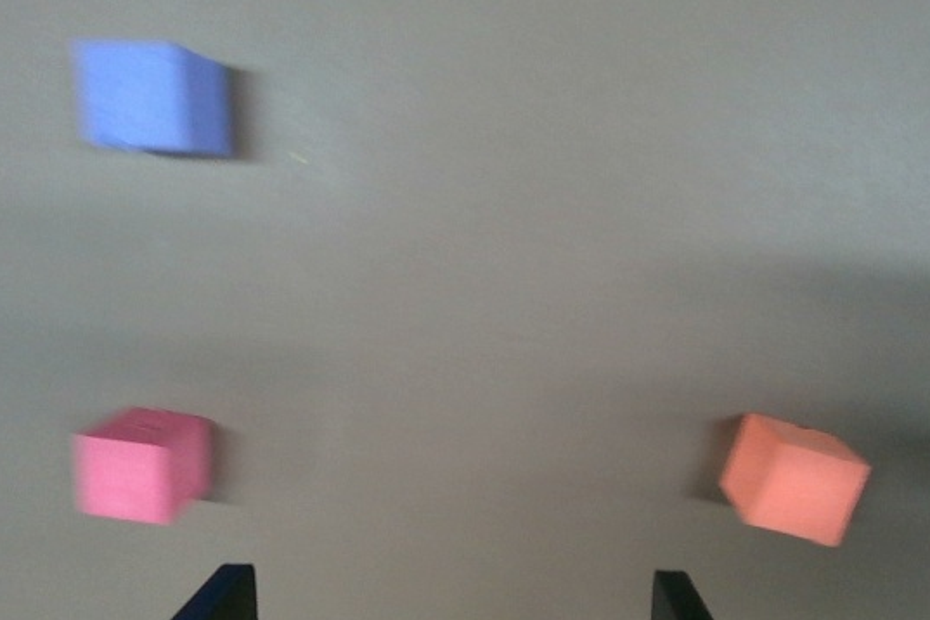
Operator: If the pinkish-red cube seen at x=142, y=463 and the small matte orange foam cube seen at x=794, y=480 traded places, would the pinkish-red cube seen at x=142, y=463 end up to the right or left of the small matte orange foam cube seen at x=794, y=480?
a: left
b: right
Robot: b
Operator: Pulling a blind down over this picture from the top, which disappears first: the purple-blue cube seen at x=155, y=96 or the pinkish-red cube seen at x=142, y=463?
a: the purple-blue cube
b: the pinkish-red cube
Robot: a
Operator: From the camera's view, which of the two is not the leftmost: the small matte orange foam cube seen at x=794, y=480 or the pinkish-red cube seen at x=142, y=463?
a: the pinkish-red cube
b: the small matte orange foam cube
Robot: b
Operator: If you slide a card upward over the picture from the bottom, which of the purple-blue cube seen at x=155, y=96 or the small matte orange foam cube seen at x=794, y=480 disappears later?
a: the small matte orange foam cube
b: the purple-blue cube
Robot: b
